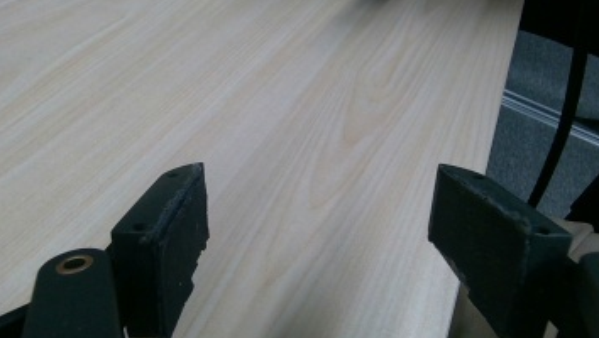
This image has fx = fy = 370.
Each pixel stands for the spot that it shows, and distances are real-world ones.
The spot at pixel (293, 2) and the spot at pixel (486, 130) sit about 155 mm from each other.
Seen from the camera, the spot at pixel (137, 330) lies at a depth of 70 mm.
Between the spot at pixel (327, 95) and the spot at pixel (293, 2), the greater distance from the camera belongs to the spot at pixel (293, 2).
